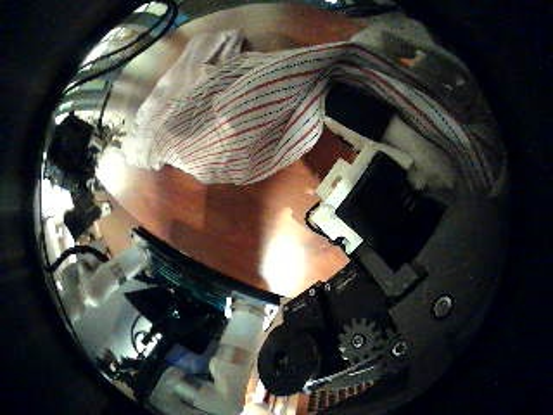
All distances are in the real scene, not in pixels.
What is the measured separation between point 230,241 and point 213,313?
0.390 m

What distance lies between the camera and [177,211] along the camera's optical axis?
7.94 inches

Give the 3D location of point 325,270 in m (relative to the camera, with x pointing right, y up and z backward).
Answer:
(0.081, -0.100, -0.176)

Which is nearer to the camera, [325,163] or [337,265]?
[325,163]

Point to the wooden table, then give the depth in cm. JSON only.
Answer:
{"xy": [242, 225], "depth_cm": 18.3}

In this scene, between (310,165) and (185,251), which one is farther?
(185,251)

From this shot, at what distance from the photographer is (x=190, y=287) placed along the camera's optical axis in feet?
1.091

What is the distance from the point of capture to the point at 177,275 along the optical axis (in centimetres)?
33.3

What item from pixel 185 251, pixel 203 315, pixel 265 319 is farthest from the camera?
pixel 203 315

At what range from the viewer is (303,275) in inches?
7.24

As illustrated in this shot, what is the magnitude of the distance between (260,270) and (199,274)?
23.4 centimetres

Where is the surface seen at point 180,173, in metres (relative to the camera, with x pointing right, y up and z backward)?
(-0.149, 0.050, -0.184)

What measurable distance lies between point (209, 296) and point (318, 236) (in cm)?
38.0

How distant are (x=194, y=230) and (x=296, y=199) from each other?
177 mm

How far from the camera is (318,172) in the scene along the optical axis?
148 mm

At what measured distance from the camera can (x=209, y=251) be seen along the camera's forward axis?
0.206 metres

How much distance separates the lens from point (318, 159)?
0.145m

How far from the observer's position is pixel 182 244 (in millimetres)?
218
